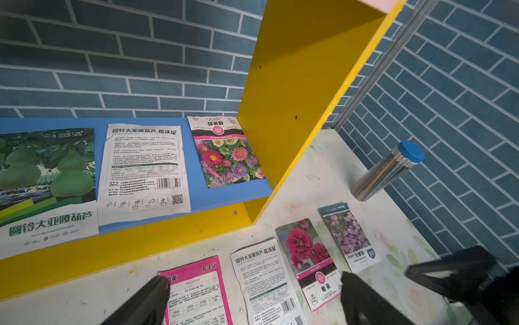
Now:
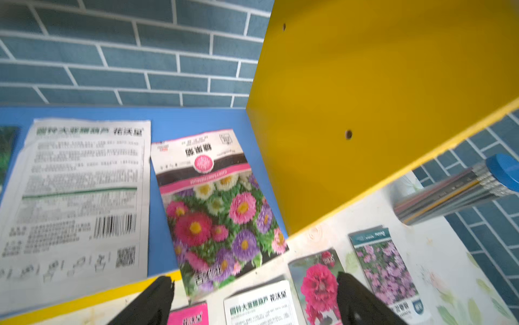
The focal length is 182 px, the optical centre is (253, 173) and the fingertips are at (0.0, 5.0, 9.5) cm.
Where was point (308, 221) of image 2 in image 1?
[281, 172]
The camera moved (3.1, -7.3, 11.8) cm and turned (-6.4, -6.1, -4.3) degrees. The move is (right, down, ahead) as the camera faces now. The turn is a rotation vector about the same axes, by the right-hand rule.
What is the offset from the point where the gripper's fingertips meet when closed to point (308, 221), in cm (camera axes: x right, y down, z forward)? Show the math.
Same point in image 1: (281, 172)
Lens distortion: small
Corrected for the turn = (281, 172) rotated by (6.4, 6.1, 4.3) degrees = (302, 154)
Shift in y = 154 - 221 = -67 px
Pixels from centre = 154 - 173 = -19 px
Depth = (focal length * move down - pixels from centre * move ahead) / shift = (182 * (-7.3) - (-19) * 11.8) / (-67) = (-1328.6 - (-224.2)) / (-67) = -1104.4 / (-67) = 16.5 cm
Right of the camera: about 5.0 cm
Down from the camera: about 4.0 cm
From the fingertips = (right, down, depth) - fingertips = (5.0, 4.0, 16.5) - (0.0, 5.0, 9.5) = (5.0, -1.0, 7.0) cm
Is that point where the fingertips would close? no
